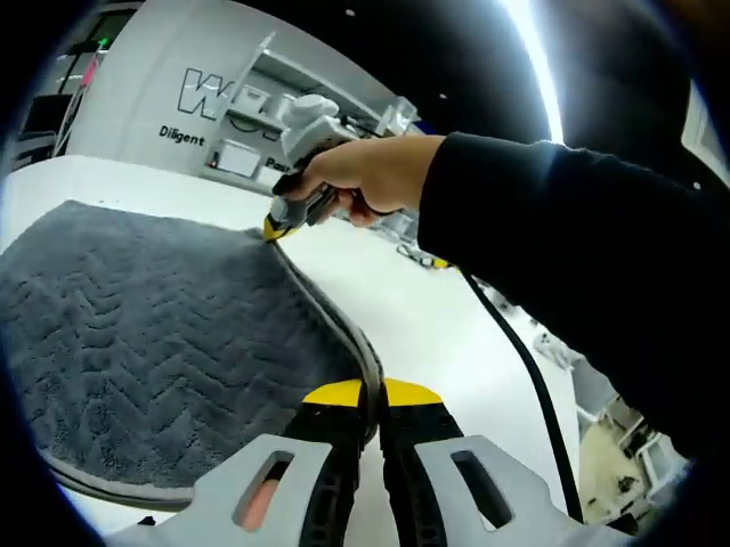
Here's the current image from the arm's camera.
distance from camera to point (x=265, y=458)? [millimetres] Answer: That's 50 millimetres.
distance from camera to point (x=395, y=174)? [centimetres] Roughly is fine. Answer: It's about 18 centimetres away.
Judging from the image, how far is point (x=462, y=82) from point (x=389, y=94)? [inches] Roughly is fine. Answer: approx 43 inches
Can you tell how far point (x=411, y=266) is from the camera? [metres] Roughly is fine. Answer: Looks like 0.81 metres.
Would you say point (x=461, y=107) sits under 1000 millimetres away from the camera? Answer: no
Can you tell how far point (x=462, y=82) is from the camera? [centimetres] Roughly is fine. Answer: Its depth is about 204 centimetres.
